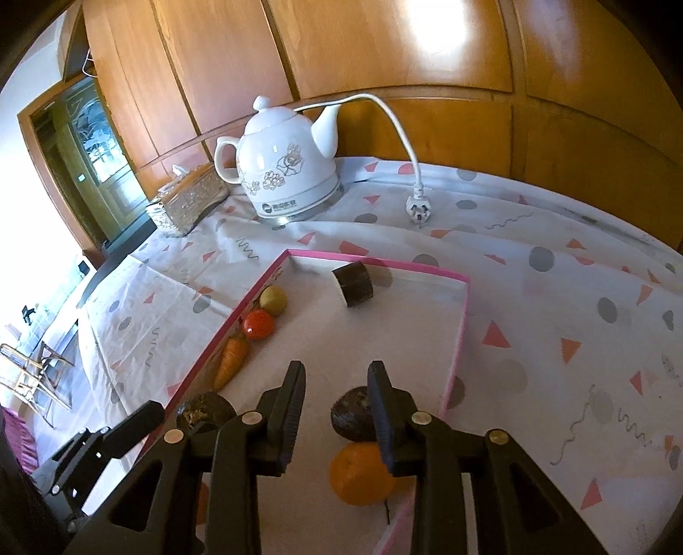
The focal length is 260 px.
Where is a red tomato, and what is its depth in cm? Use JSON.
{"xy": [259, 324], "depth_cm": 22.5}
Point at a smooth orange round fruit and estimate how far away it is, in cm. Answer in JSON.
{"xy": [359, 474], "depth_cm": 11.4}
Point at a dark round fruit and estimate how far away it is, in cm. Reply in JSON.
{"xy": [349, 415], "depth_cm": 14.0}
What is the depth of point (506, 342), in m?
0.177
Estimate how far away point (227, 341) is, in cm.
21.7
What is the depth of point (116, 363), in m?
0.265
